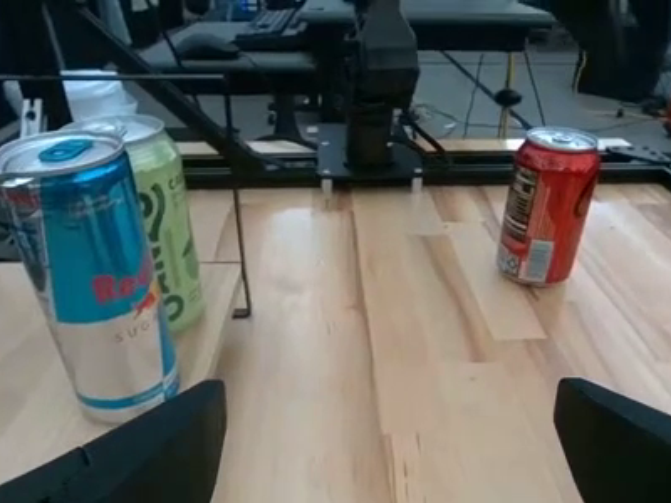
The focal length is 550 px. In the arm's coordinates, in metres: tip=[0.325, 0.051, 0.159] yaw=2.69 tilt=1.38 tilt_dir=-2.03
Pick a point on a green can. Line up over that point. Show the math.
Green can: at (140, 128)
Going straight down, the gripper lands: below the image
Offset right in the image ~ -0.118 m
Offset up in the image ~ 0.209 m
Image right, in the arm's axes = (cos(yaw), sin(yaw)) = (cos(2.69), sin(2.69)) = (-0.900, 0.436)
Image up, in the arm's axes = (-sin(yaw), cos(yaw)) = (-0.436, -0.900)
Move = offset right * image right + offset up * image up = -0.118 * (-0.900, 0.436) + 0.209 * (-0.436, -0.900) = (0.015, -0.240) m
Target = tip + move = (0.325, 0.051) + (0.015, -0.240) = (0.340, -0.189) m
Distance to move = sqrt(0.015**2 + (-0.240)**2) = 0.240 m
Lined up before moving (within 0.02 m)? 0.240 >= 0.02, so no
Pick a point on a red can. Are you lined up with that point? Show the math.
Red can: at (557, 158)
Going straight down, the gripper lands: below the image
Offset right in the image ~ 0.150 m
Offset up in the image ~ 0.324 m
Image right, in the arm's axes = (cos(yaw), sin(yaw)) = (cos(2.69), sin(2.69)) = (-0.900, 0.436)
Image up, in the arm's axes = (-sin(yaw), cos(yaw)) = (-0.436, -0.900)
Move = offset right * image right + offset up * image up = 0.150 * (-0.900, 0.436) + 0.324 * (-0.436, -0.900) = (-0.276, -0.226) m
Target = tip + move = (0.325, 0.051) + (-0.276, -0.226) = (0.049, -0.175) m
Distance to move = sqrt((-0.276)**2 + (-0.226)**2) = 0.357 m
Lined up (within 0.02 m)? 0.357 >= 0.02, so no
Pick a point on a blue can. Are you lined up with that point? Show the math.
Blue can: at (61, 181)
Going straight down, the gripper lands: below the image
Offset right in the image ~ -0.119 m
Offset up in the image ~ 0.118 m
Image right, in the arm's axes = (cos(yaw), sin(yaw)) = (cos(2.69), sin(2.69)) = (-0.900, 0.436)
Image up, in the arm's axes = (-sin(yaw), cos(yaw)) = (-0.436, -0.900)
Move = offset right * image right + offset up * image up = -0.119 * (-0.900, 0.436) + 0.118 * (-0.436, -0.900) = (0.056, -0.158) m
Target = tip + move = (0.325, 0.051) + (0.056, -0.158) = (0.381, -0.107) m
Distance to move = sqrt(0.056**2 + (-0.158)**2) = 0.168 m
Lined up (within 0.02 m)? 0.168 >= 0.02, so no
